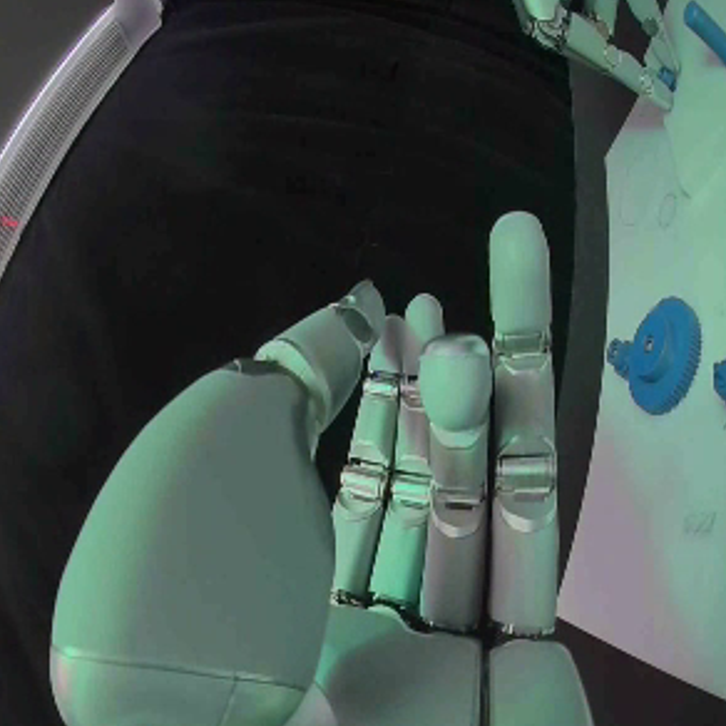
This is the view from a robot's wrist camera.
Q: How far back from the lens is the spot at (597, 498) in centimetres? Digits only.
A: 21.8
Q: How far is the spot at (70, 396) from me, looking through this camera in centimetres? Digits only.
A: 62.0
Q: What's the distance to the spot at (274, 215) from the camera position in centimetres? Digits only.
A: 67.7
Q: distance camera the spot at (177, 371)
I need it in centimetres. Digits only.
A: 60.9
Q: If I'm looking through this camera, how far away is the spot at (443, 294) in centimetres? Digits only.
A: 60.7
Q: distance the spot at (70, 396) and the spot at (23, 548)
I need it in centimetres. Digits only.
A: 38.4
Q: what is distance of the spot at (26, 650) to the camera
I need it in centimetres. Digits only.
A: 44.9
